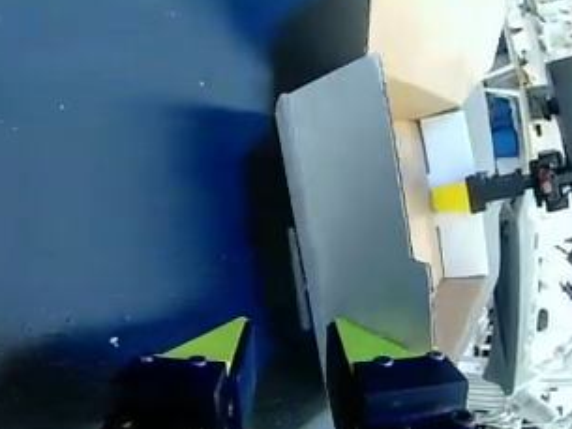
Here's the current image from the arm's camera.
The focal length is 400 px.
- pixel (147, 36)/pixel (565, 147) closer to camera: pixel (147, 36)
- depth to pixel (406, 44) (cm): 14.6
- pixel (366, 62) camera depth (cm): 11.0
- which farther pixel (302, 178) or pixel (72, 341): pixel (302, 178)
